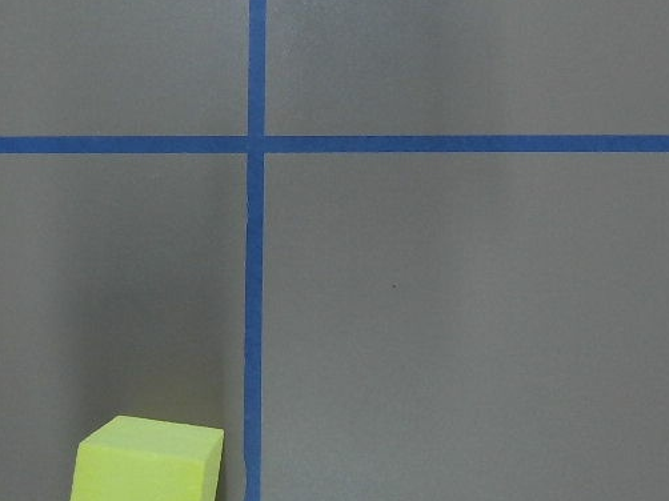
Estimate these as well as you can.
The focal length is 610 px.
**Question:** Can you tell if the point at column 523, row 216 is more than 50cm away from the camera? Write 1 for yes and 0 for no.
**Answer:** 0

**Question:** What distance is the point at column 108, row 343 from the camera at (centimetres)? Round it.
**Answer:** From where the picture was taken, the point at column 108, row 343 is about 35cm away.

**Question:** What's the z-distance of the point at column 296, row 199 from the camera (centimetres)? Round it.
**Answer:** The range from the camera to the point at column 296, row 199 is 36cm.

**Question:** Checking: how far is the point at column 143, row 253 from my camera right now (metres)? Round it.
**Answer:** From where the picture was taken, the point at column 143, row 253 is about 0.36m away.

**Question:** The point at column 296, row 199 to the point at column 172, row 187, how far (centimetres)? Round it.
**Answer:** Taking depth into account, the point at column 296, row 199 and the point at column 172, row 187 are 7cm apart.

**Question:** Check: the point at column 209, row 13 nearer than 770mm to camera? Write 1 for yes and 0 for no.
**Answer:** 1

